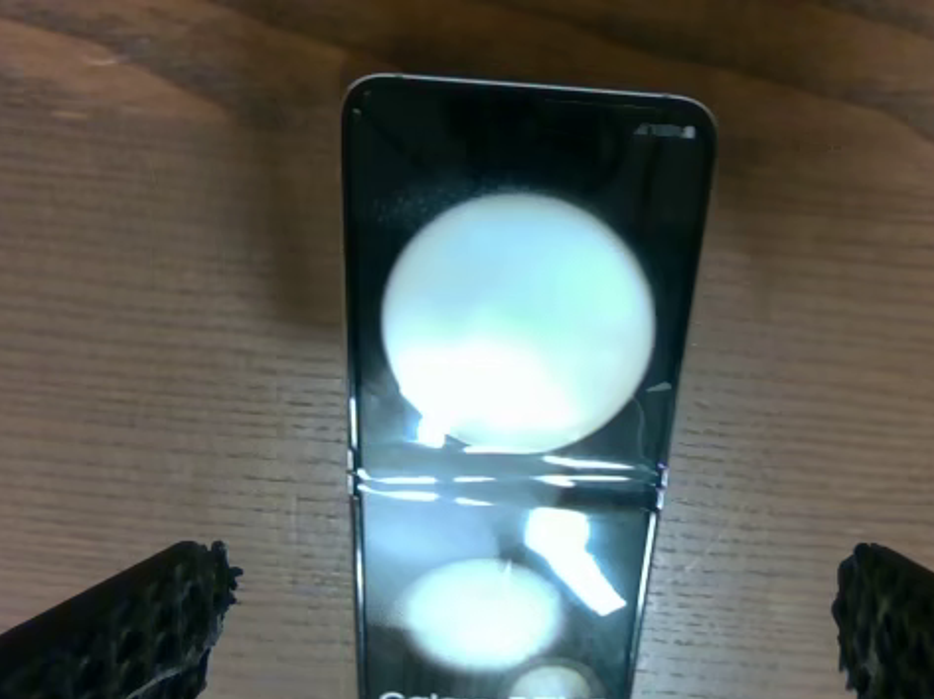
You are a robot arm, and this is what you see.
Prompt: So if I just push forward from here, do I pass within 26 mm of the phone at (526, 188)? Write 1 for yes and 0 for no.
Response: 0

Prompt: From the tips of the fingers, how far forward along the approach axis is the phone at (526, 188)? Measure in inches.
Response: 2.1 in forward.

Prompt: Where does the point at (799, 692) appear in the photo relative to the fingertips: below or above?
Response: Below.

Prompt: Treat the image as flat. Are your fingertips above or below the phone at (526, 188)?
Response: Below.

